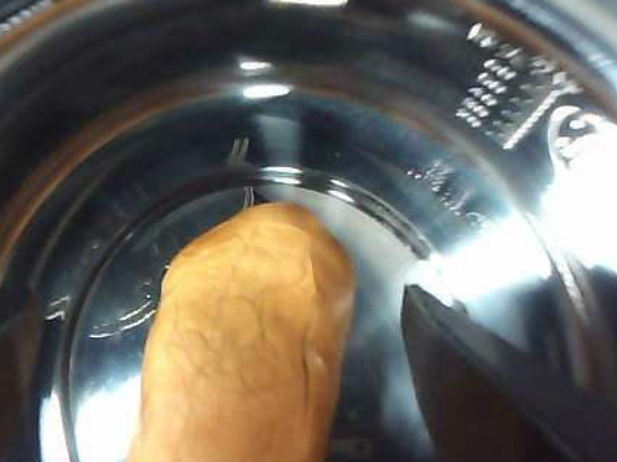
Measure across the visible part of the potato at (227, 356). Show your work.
True span: about 4.7 cm
Edge pixels: (146, 342), (338, 375)
Span in the image = sqrt((338 - 146)^2 + (375 - 342)^2) = 195 px
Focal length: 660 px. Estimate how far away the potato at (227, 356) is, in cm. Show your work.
Distance = focal length * true span / span in the image = 660 * 4.7 / 195 = 15.9 cm
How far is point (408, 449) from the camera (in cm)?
20.1
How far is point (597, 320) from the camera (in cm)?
16.5
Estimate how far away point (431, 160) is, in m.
0.196
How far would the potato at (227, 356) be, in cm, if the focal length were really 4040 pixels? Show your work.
Distance = focal length * true span / span in the image = 4040 * 4.7 / 195 = 97.4 cm
